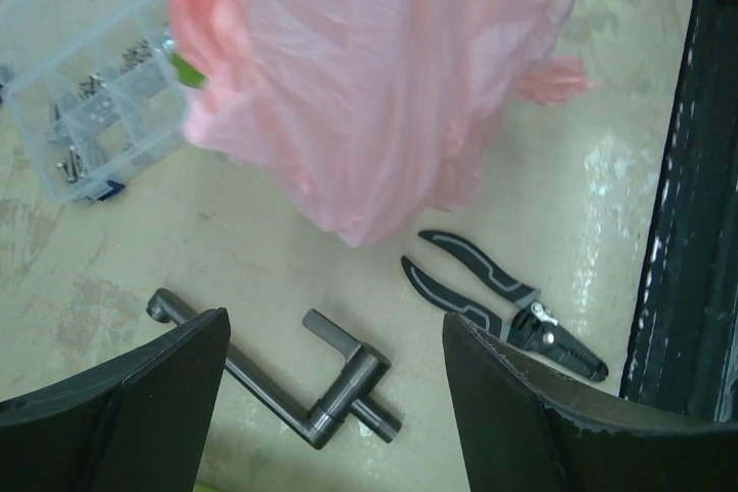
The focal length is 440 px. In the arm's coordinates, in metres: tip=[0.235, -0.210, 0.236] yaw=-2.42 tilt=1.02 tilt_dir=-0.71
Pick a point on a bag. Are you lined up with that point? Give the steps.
Bag: pixel (358, 89)
Where the gripper would land if lowered vertically: (399, 323)
Error right in the picture ≈ 0.007 m (measured parallel to the ground, though from here the point appears left of the landing spot)
Error up in the picture ≈ 0.085 m
Picture right, in the arm's axes = (cos(yaw), sin(yaw)) = (cos(-2.42), sin(-2.42)) = (-0.751, -0.661)
Picture up, in the arm's axes = (-sin(yaw), cos(yaw)) = (0.661, -0.751)
Move = error right × picture right + error up × picture up = 0.007 × (-0.751, -0.661) + 0.085 × (0.661, -0.751) = (0.051, -0.068) m
New position = tip + move = (0.235, -0.210) + (0.051, -0.068) = (0.286, -0.278) m
Length of the move = √(0.051² + (-0.068)²) = 0.085 m
Lined up (within 0.02 m)? 0.085 ≥ 0.02, so no
